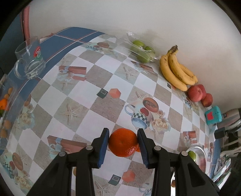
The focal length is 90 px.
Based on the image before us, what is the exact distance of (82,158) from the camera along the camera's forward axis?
6.2 centimetres

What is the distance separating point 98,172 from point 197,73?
56.8cm

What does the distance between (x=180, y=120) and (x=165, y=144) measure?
4.20 inches

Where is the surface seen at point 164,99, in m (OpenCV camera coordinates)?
(0.138, -0.022, 0.277)

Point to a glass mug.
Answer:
(30,60)

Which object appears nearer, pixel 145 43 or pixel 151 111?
pixel 151 111

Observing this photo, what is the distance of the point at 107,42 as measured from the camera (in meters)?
0.327

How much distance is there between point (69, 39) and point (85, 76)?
268 millimetres

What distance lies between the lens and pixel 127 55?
319 millimetres

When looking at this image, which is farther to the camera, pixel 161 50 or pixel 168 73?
pixel 161 50

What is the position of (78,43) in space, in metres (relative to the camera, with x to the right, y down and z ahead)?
(-0.182, -0.261, 0.287)

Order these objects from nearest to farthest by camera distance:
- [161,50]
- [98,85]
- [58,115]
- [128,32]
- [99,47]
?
[58,115], [98,85], [99,47], [128,32], [161,50]

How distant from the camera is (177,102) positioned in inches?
11.47

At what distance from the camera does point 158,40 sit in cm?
32.4

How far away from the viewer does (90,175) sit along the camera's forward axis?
49 millimetres

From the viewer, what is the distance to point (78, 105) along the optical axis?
0.641ft

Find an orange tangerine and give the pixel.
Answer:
(123,142)

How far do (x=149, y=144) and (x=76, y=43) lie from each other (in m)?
0.412

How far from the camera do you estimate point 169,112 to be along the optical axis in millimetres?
262
